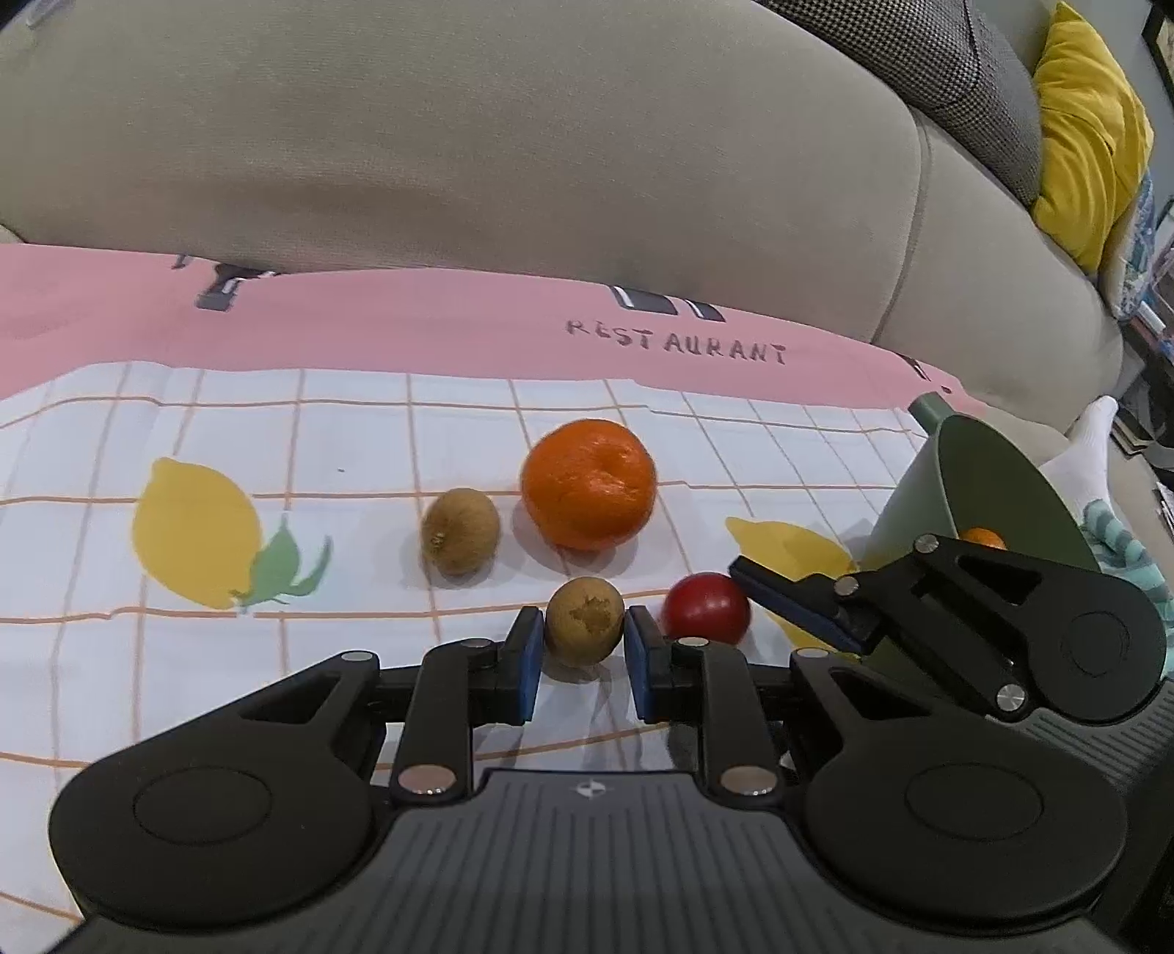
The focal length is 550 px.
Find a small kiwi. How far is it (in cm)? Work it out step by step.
Position in the image: (462, 525)
Edges: (460, 488), (460, 575)
Apparent size = 575 − 488 = 87 px
Physical size ≈ 2.8 cm
Distance = focal length × physical size / apparent size = 550 × 2.8 / 87 = 17.7 cm
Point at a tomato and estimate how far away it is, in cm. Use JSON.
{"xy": [703, 604], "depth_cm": 17.3}
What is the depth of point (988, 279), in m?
0.499
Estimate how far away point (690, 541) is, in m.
0.221
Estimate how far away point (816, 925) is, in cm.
3.6
